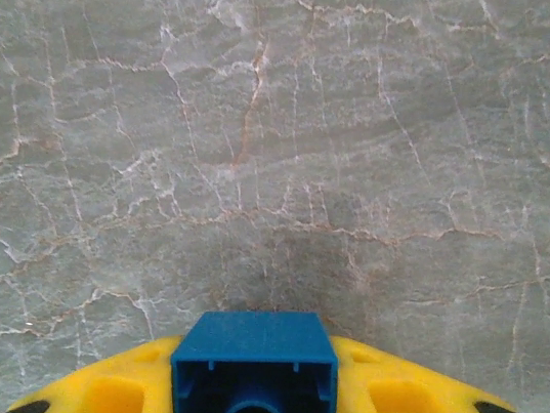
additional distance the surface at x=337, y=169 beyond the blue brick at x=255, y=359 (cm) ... 5.2
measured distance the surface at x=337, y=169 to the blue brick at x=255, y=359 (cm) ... 6.9
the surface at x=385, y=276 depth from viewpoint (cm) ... 12.2
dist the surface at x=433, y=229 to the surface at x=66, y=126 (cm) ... 12.5
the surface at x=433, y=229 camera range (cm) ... 12.2
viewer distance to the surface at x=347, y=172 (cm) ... 12.5
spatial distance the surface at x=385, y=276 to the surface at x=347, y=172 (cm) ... 3.4
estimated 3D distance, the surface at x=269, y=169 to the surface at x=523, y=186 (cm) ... 7.6
